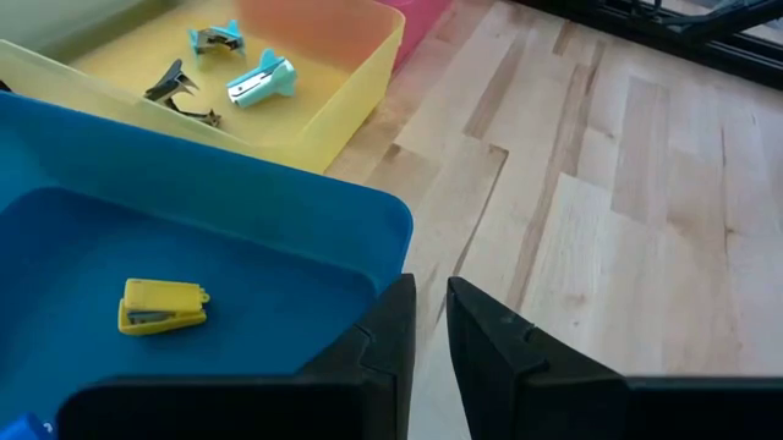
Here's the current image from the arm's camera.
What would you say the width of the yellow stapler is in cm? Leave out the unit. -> 2.6
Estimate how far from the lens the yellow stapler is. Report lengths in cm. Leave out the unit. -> 19.2
